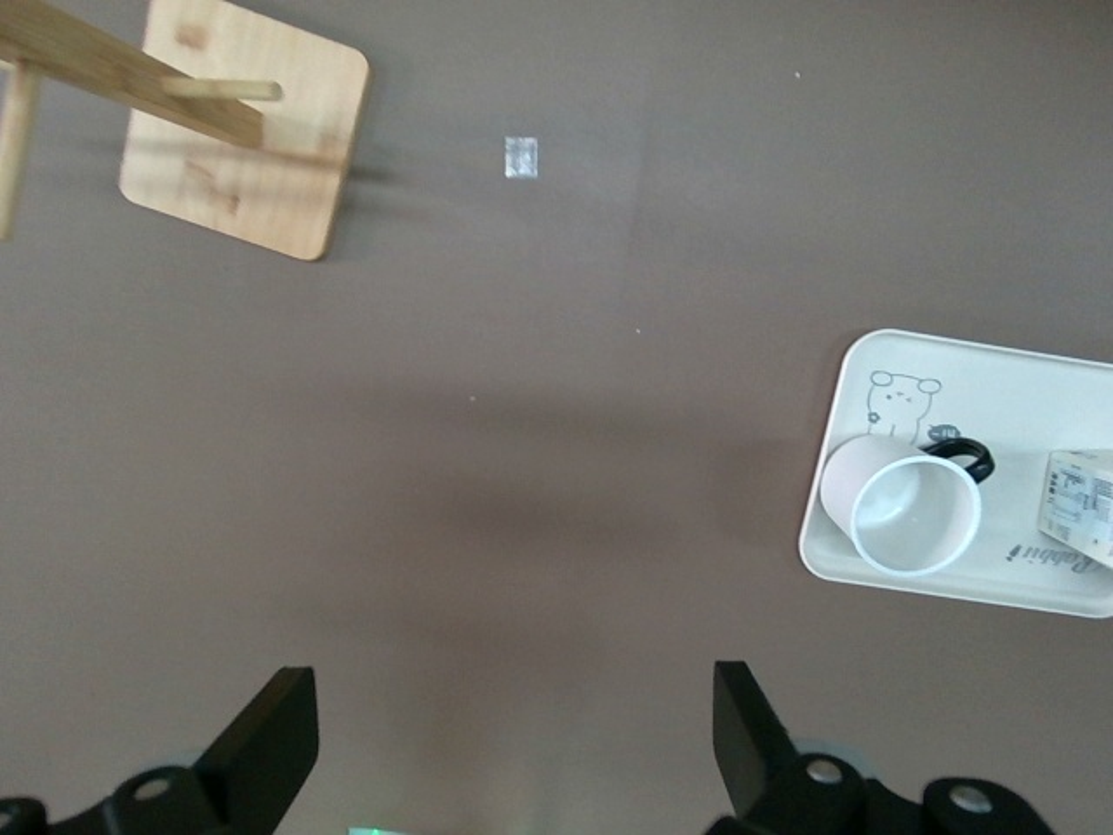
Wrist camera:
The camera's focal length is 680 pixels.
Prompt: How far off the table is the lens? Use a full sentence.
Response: The lens's height over the table is 550 mm.

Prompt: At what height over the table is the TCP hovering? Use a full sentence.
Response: The fingertips are 404 mm off the table.

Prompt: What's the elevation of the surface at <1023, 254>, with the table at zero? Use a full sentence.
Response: Relative to the table, the height of the surface at <1023, 254> is 0 mm.

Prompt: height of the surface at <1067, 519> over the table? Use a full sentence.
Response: Relative to the table, the height of the surface at <1067, 519> is 29 mm.

